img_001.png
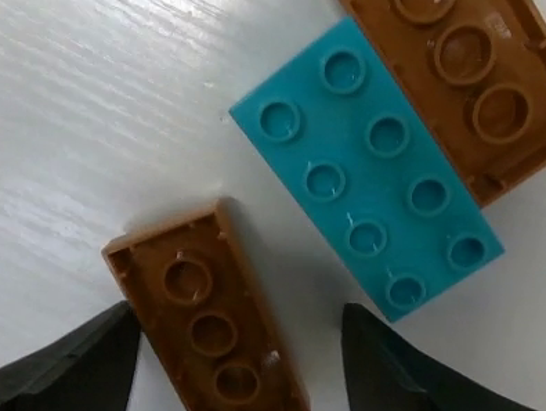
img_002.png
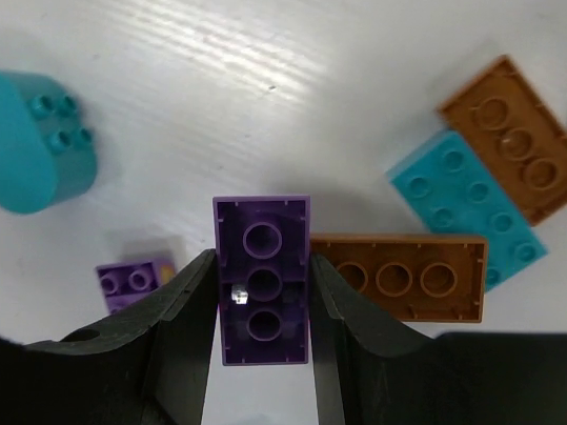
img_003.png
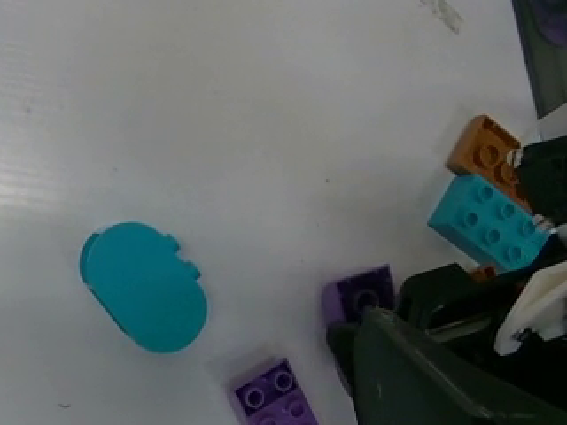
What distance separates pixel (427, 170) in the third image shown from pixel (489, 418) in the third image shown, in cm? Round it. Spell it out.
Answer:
Thirty-one centimetres
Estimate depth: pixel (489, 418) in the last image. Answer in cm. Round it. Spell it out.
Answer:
Nine centimetres
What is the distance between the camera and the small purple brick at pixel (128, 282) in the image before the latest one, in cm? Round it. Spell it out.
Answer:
Nineteen centimetres
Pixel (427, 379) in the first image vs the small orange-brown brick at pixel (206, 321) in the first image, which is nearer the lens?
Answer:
Pixel (427, 379) in the first image
